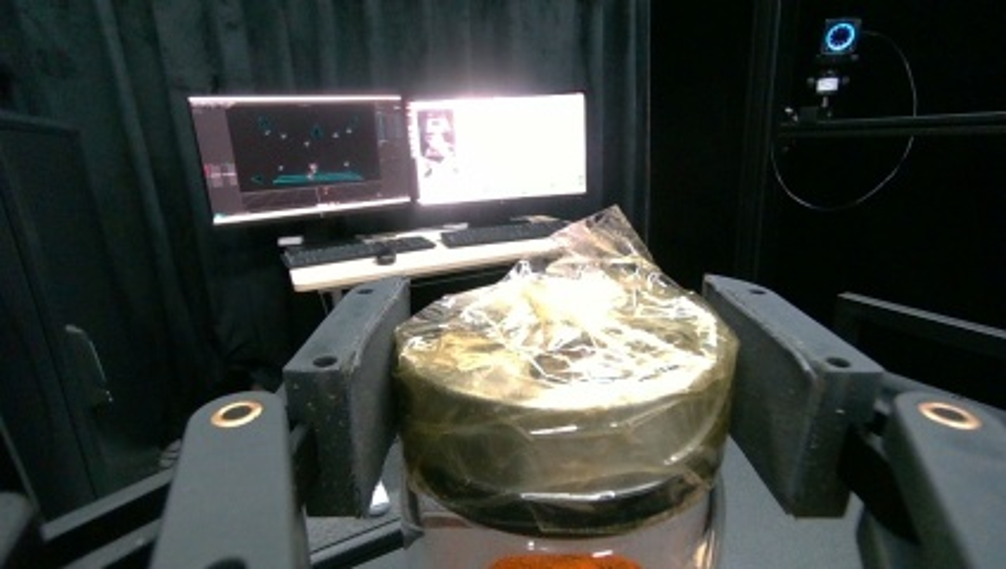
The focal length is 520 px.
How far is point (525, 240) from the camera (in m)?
1.759
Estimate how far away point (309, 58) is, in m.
1.899
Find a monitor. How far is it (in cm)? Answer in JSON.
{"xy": [304, 157], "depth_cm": 178.4}
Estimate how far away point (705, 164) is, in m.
1.273
